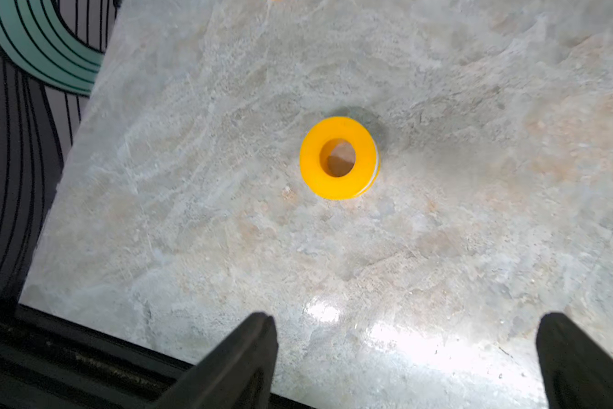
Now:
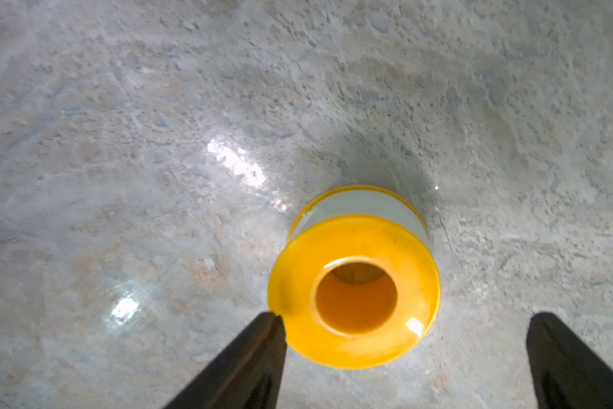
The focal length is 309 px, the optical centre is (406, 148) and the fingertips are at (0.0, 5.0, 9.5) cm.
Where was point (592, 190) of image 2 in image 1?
[437, 62]
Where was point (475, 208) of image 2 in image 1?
[389, 100]
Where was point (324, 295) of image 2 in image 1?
[328, 163]
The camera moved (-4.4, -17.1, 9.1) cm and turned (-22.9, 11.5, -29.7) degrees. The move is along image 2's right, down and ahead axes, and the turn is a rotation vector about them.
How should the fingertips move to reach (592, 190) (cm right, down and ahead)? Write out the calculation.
In image 1: (437, 62)
Lens distortion: small
With the camera's turn undone = (437, 62) rotated by (22.9, -11.5, 29.7) degrees = (459, -70)
Disparity in y = -70 − 190 = -260 px
Pixels from centre = -70 − 148 = -218 px
Depth = (focal length × move down − pixels from centre × move ahead) / disparity = (309 × (-17.1) − (-218) × 9.1) / (-260) = (-5283.9 − (-1983.8)) / (-260) = -3300.1 / (-260) = 12.7 cm
Right of the camera = (x − centre x) × depth / focal length = (592 − 406) × 12.7 / 309 = 7.6 cm
Down from the camera = (y − centre y) × depth / focal length = (190 − 148) × 12.7 / 309 = 1.7 cm
From the fingertips = (right, down, depth) − fingertips = (7.6, 1.7, 12.7) − (0.0, 5.0, 9.5) = (7.6, -3.3, 3.2) cm
Between the fingers? no
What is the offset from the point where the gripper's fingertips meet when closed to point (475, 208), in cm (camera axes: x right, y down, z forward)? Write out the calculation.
In image 1: (389, 100)
Lens distortion: small
With the camera's turn undone = (389, 100) rotated by (22.9, -11.5, 29.7) degrees = (387, -61)
Disparity in y = -61 − 208 = -269 px
Pixels from centre = -61 − 148 = -209 px
Depth = (focal length × move down − pixels from centre × move ahead) / disparity = (309 × (-17.1) − (-209) × 9.1) / (-269) = (-5283.9 − (-1901.9)) / (-269) = -3382 / (-269) = 12.6 cm
Right of the camera = (x − centre x) × depth / focal length = (475 − 406) × 12.6 / 309 = 2.8 cm
Down from the camera = (y − centre y) × depth / focal length = (208 − 148) × 12.6 / 309 = 2.4 cm
From the fingertips = (right, down, depth) − fingertips = (2.8, 2.4, 12.6) − (0.0, 5.0, 9.5) = (2.8, -2.6, 3.1) cm
Between the fingers? no
